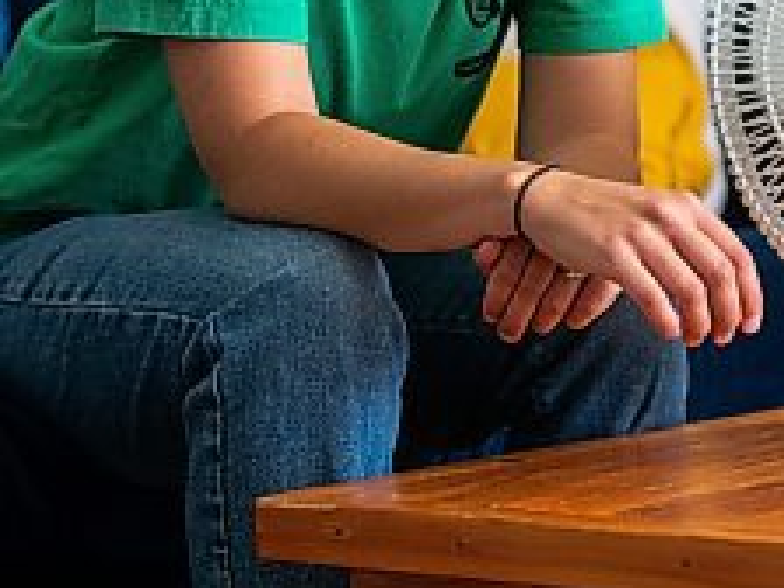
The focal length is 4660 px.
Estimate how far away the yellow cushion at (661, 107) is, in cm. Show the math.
Edges: (471, 125), (717, 170)
True size: about 23.3 cm
Size in pixels = sqrt((717 - 471)^2 + (170 - 125)^2) = 250 px
Depth = focal length * true size / size in pixels = 4660 * 23.3 / 250 = 434.3 cm
